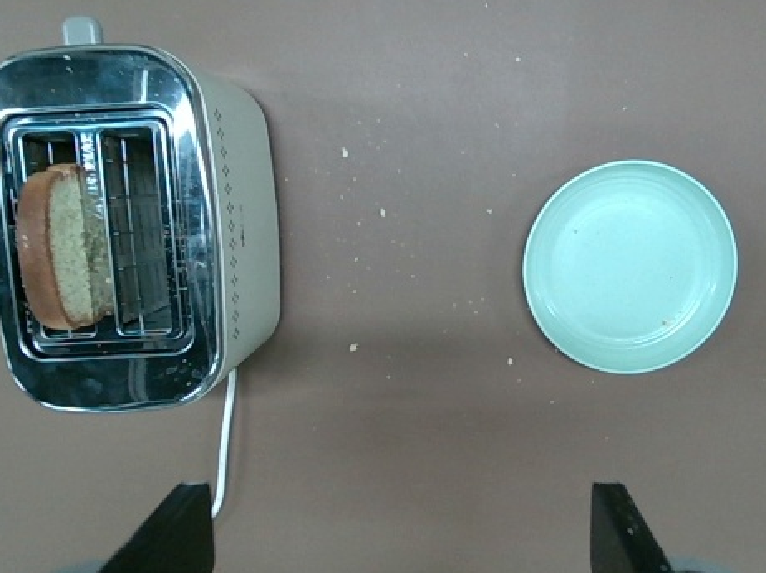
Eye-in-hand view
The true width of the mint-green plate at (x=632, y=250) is 198 mm.
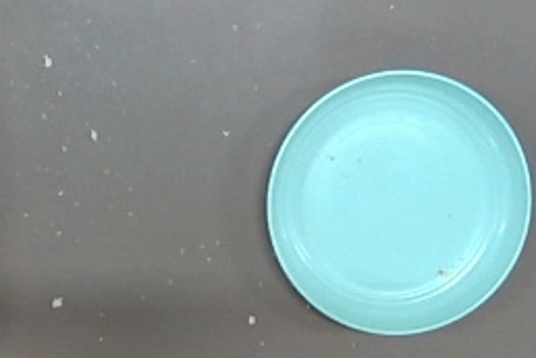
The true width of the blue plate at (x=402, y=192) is 196 mm.
